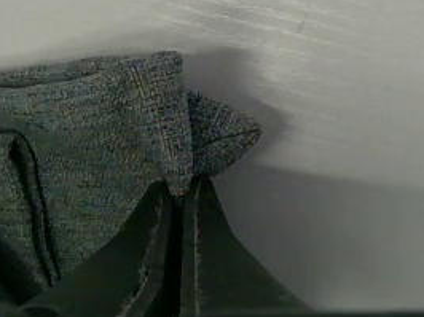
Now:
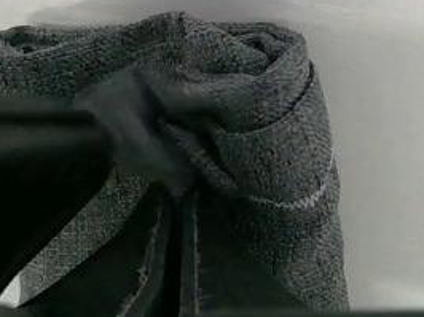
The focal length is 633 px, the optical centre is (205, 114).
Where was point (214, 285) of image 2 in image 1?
on the gripper
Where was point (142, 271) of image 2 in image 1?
on the gripper
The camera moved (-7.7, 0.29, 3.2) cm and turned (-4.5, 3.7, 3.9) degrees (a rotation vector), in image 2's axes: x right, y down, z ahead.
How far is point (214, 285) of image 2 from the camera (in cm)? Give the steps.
Match in image 1: it moves with the camera, so can't triangulate
Estimated depth ≈ 8.5 cm
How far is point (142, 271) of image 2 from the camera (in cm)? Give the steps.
Match in image 1: it moves with the camera, so can't triangulate
Estimated depth ≈ 9.1 cm
